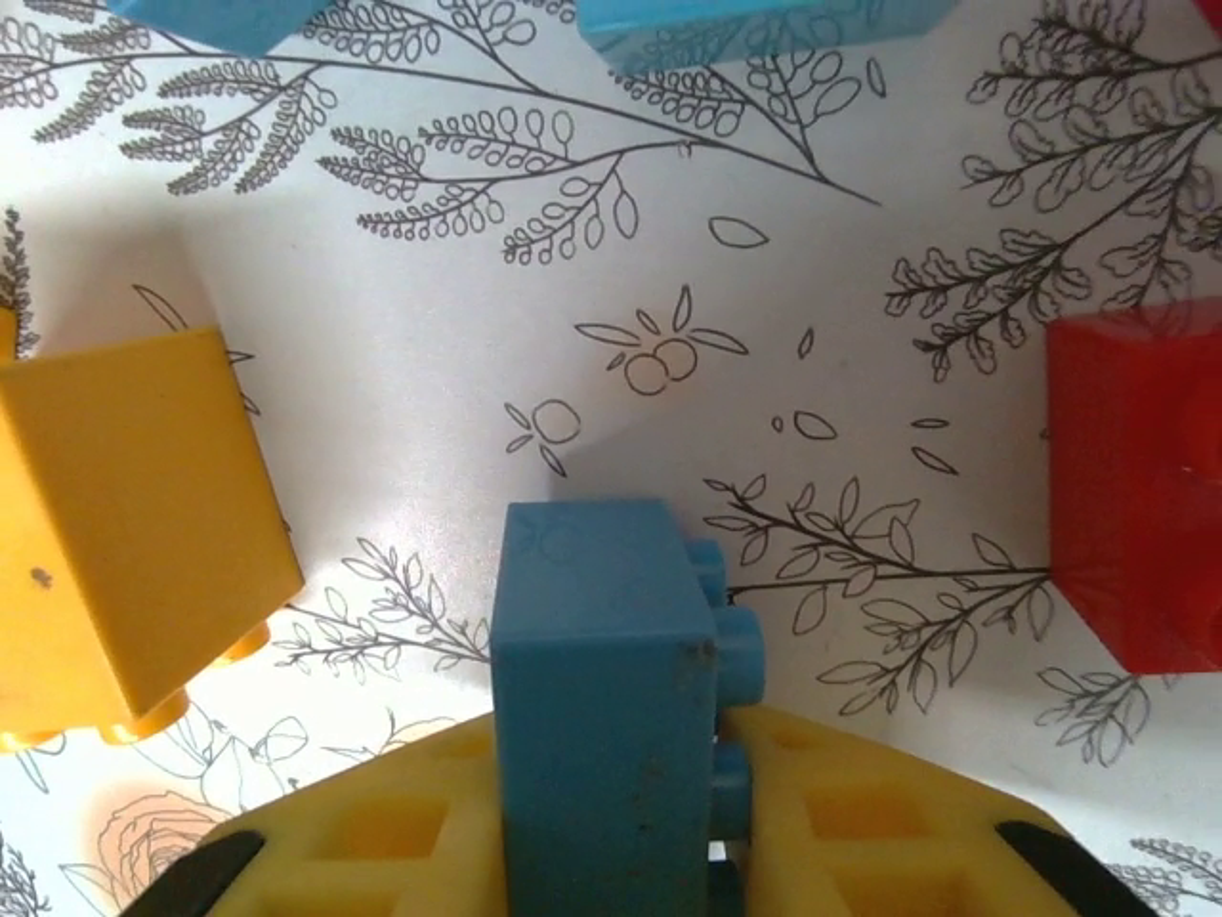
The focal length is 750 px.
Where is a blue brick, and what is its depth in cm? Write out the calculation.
Location: (621, 650)
Endpoints: (497, 708), (718, 708)
Size in pixels = 718 - 497 = 221 px
Actual size ≈ 1.9 cm
Depth = focal length · actual size / size in pixels = 750 · 1.9 / 221 = 6.4 cm
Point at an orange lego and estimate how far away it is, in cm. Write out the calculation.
Location: (146, 562)
Endpoints: (150, 341), (150, 732)
Size in pixels = 732 - 341 = 391 px
Actual size ≈ 4.5 cm
Depth = focal length · actual size / size in pixels = 750 · 4.5 / 391 = 8.6 cm
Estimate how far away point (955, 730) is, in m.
0.09
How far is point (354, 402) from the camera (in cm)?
9.6
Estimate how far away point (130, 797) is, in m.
0.13
